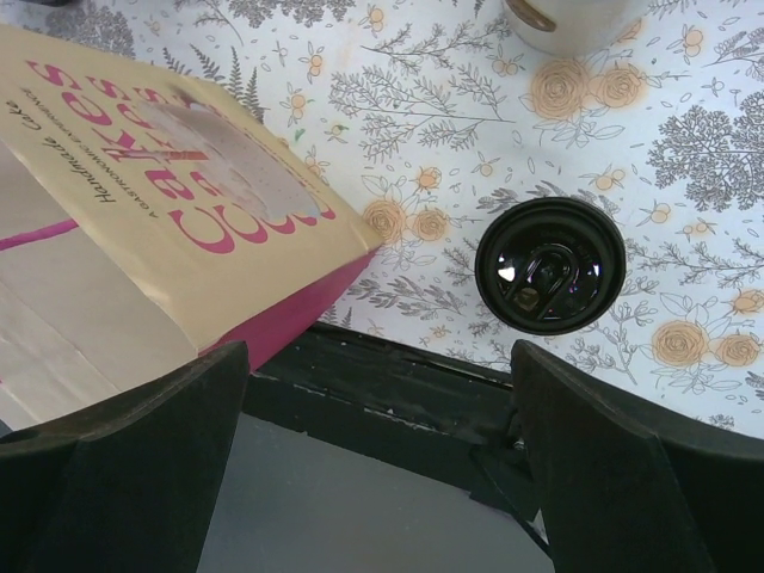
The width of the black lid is eighty-seven millimetres.
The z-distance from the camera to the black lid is two hundred eighty-two millimetres.
